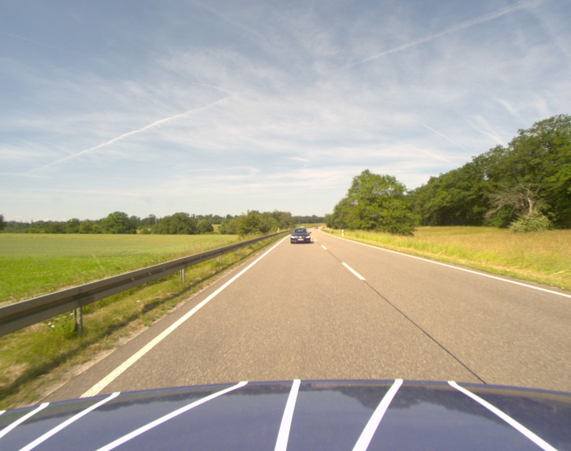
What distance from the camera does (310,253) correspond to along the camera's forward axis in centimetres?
1788

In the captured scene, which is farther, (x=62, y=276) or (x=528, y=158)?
(x=528, y=158)

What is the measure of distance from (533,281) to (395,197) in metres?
55.8

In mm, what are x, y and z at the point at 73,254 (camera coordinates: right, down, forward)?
(-28564, 4016, 42082)

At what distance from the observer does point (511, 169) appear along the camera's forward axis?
65.5m

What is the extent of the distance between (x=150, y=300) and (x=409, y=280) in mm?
7115

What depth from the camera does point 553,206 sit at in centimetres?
5697

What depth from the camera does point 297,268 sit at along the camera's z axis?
11.8 meters

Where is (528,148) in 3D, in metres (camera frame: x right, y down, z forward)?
(49.46, -15.49, 59.34)

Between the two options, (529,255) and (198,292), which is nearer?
(198,292)

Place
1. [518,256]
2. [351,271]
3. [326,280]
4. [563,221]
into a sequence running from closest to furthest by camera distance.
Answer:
[326,280], [351,271], [518,256], [563,221]

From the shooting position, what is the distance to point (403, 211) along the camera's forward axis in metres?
57.9

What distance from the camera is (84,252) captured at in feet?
143

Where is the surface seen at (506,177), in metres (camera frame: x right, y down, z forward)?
(47.06, -10.12, 62.09)

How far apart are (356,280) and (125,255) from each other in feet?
132

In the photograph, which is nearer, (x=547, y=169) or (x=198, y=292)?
(x=198, y=292)

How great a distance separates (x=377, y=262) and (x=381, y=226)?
45.3 m

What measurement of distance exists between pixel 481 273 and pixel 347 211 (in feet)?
198

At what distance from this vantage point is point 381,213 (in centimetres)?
5586

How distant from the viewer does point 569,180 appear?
53.0 m

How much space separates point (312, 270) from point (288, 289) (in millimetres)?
3379

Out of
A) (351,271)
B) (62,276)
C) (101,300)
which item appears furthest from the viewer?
(62,276)

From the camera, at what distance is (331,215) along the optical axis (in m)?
79.1
